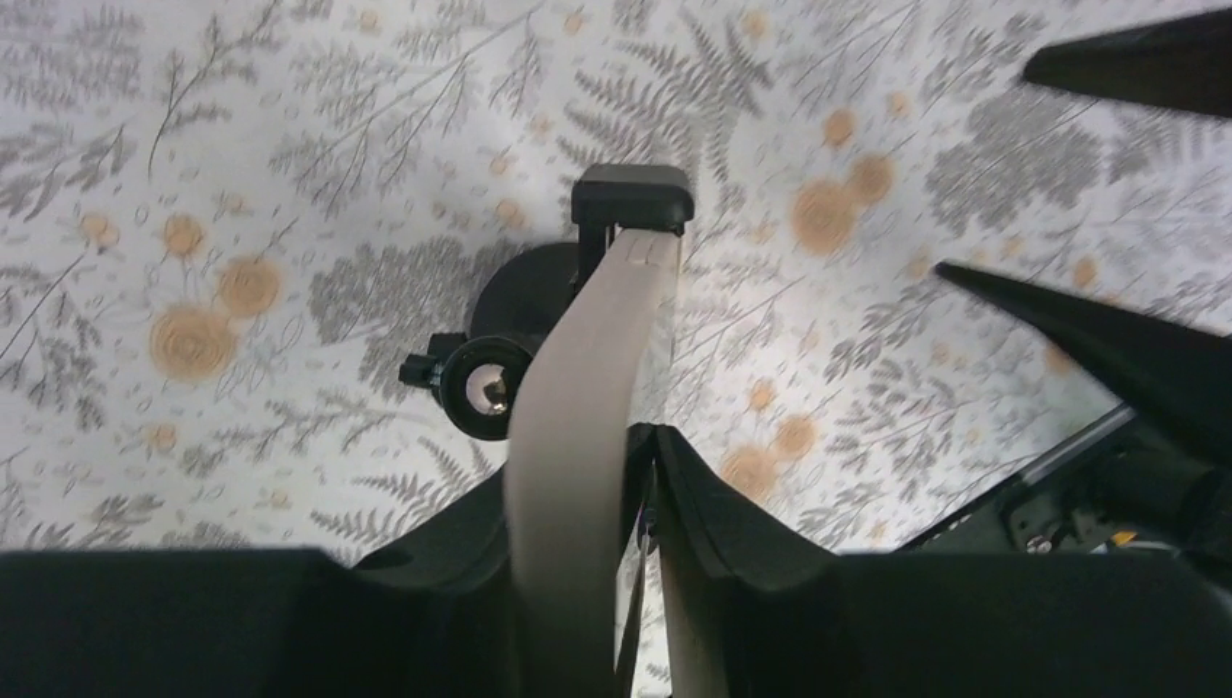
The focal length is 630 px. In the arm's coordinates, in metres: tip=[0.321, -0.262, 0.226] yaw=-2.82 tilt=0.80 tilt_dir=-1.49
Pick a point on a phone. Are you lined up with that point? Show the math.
Phone: at (589, 394)
Going straight down, the gripper lands at: (522, 347)
Error right in the image ≈ -0.018 m, ignoring height (the point only appears right of the landing spot because of the viewpoint)
Error up in the image ≈ 0.021 m, ignoring height (the point only appears below the landing spot because of the viewpoint)
Image right, in the arm's axes = (cos(yaw), sin(yaw)) = (cos(-2.82), sin(-2.82)) = (-0.949, -0.316)
Image up, in the arm's axes = (-sin(yaw), cos(yaw)) = (0.316, -0.949)
Move = error right * image right + error up * image up = -0.018 * (-0.949, -0.316) + 0.021 * (0.316, -0.949) = (0.024, -0.014) m
Target = tip + move = (0.321, -0.262) + (0.024, -0.014) = (0.345, -0.276) m
Distance to move = sqrt(0.024^2 + (-0.014)^2) = 0.028 m
Lined up (within 0.02 m)? 0.028 >= 0.02, so no
